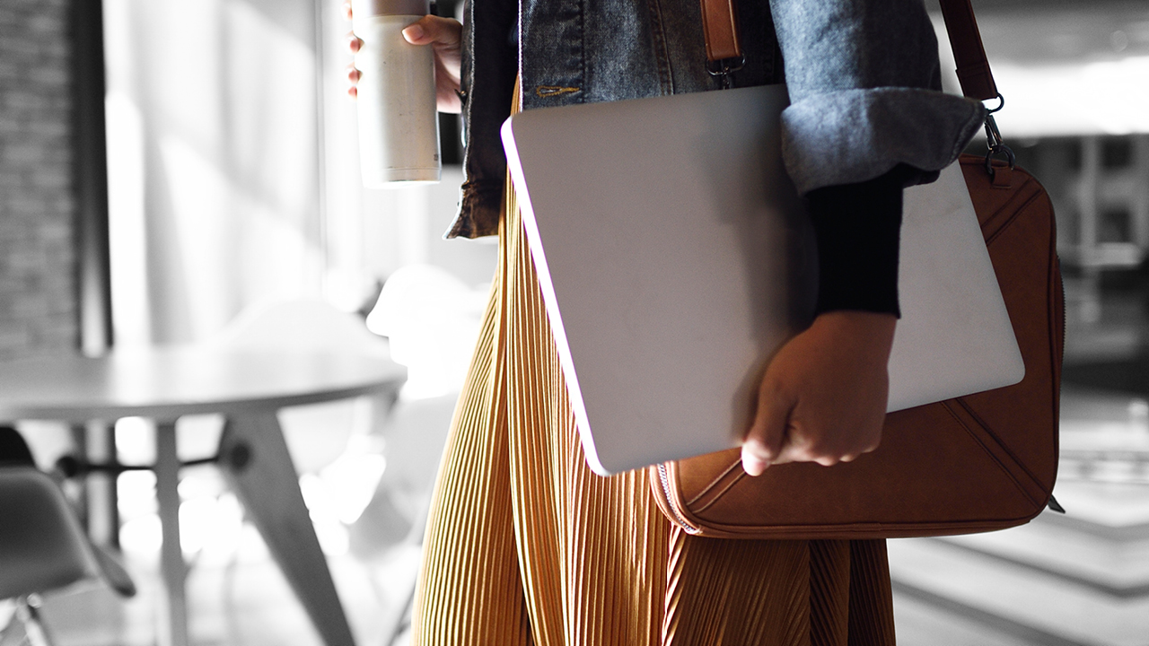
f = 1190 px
Can you tell how far the silver laptop is from the camera? Use mm. Roughly is fine. Just the number. -> 745
how far away is the spot at (779, 234) from the camera in this shot
Use mm. Roughly is fine. Just the number. -> 774
Checking: how far is the spot at (564, 251) from my camera right now? Use mm. Roughly is fine. Just the number. -> 709
So how far away from us is the spot at (871, 187) in this picture? Use mm. Roughly is fine. Just the number. -> 735
